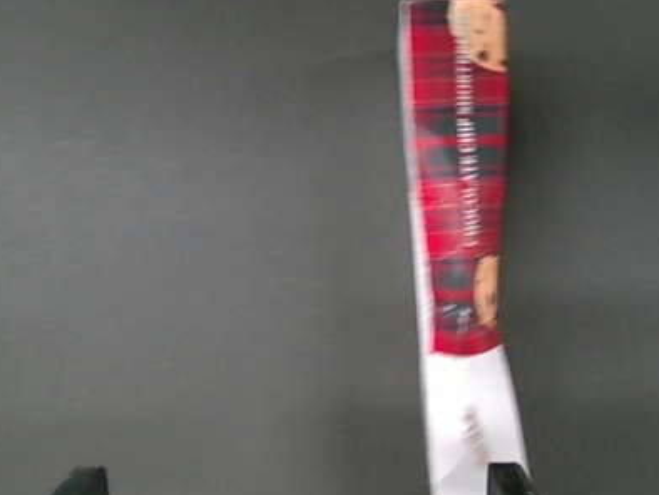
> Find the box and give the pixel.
(465, 268)
